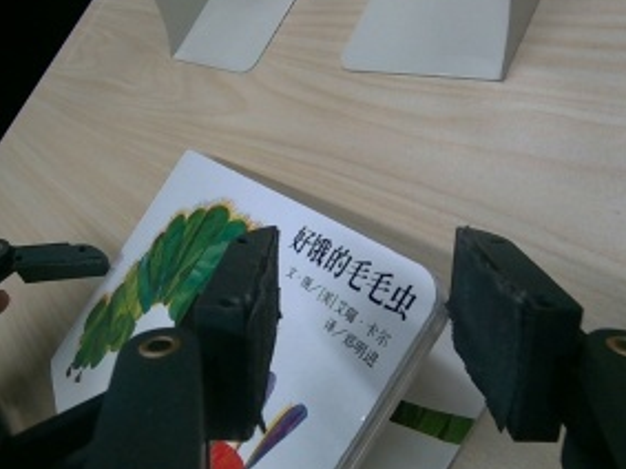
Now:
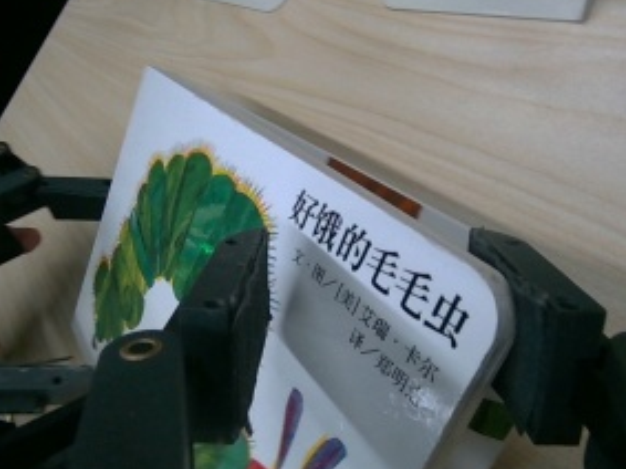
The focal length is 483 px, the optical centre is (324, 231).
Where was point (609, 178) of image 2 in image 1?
[528, 204]
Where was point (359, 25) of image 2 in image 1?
[321, 84]
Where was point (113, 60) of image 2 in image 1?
[96, 116]
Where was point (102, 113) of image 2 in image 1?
[85, 165]
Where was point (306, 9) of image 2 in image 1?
[275, 71]
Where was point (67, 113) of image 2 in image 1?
[49, 166]
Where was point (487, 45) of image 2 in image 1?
[428, 100]
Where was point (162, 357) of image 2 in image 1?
on the gripper
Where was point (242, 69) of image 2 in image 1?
[218, 123]
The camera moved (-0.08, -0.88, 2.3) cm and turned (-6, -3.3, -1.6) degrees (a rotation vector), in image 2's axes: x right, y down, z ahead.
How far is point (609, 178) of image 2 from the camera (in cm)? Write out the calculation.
Match in image 1: (528, 204)
Lens distortion: small
With the camera's turn undone = (528, 204) rotated by (6, 3.3, 1.6) degrees = (566, 158)
Disparity in x = 566 − 609 = -43 px
Pixels from centre = 566 − 324 = 242 px
Depth = (focal length × move right − pixels from centre × move ahead) ÷ disparity = (483 × (-0.08) − 242 × 2.3) ÷ (-43) = (-38.64 − 556.6) ÷ (-43) = -595.24 ÷ (-43) = 13.8 cm
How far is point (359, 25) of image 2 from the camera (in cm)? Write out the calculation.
Match in image 1: (321, 84)
Lens distortion: small
With the camera's turn undone = (321, 84) rotated by (6, 3.3, 1.6) degrees = (354, 27)
Disparity in x = 354 − 359 = -5 px, too small to triangulate
Depth by eye ≈ 20.3 cm
